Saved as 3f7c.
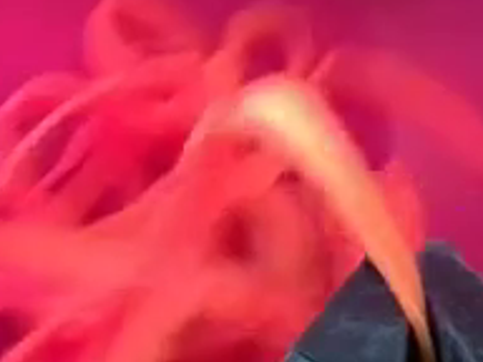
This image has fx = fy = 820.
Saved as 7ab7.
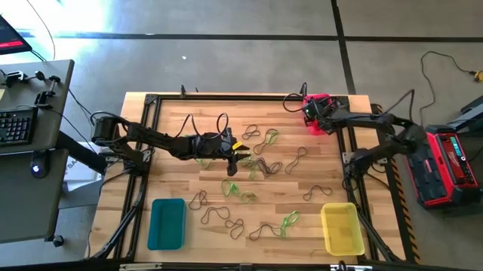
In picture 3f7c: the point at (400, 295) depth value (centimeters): 8.7
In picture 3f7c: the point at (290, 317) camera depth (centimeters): 12.7
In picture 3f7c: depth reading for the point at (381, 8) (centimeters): 16.7
